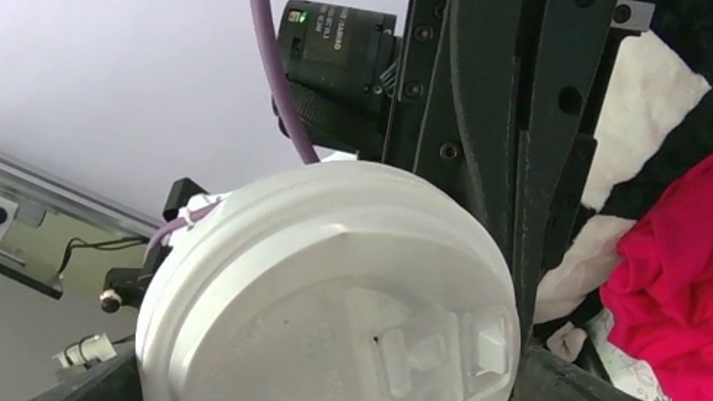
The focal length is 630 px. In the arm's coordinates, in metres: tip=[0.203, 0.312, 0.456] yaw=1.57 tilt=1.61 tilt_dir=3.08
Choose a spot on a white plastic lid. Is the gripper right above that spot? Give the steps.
White plastic lid: pixel (328, 322)
Going straight down, the gripper lands at: (333, 353)
Error right in the picture ≈ 0.015 m
Error up in the picture ≈ -0.006 m, after correcting for the viewing angle (in raw pixels, the point is above the landing spot)
Picture right, in the arm's axes = (cos(yaw), sin(yaw)) = (cos(1.57), sin(1.57)) = (0.001, 1.000)
Picture up, in the arm's axes = (-sin(yaw), cos(yaw)) = (-1.000, 0.001)
Move = error right × picture right + error up × picture up = 0.015 × (0.001, 1.000) + (-0.006) × (-1.000, 0.001) = (0.006, 0.015) m
New position = tip + move = (0.203, 0.312) + (0.006, 0.015) = (0.209, 0.327) m
Distance to move = √(0.006² + 0.015²) = 0.016 m
Lined up (within 0.02 m)? 0.016 < 0.02, so yes
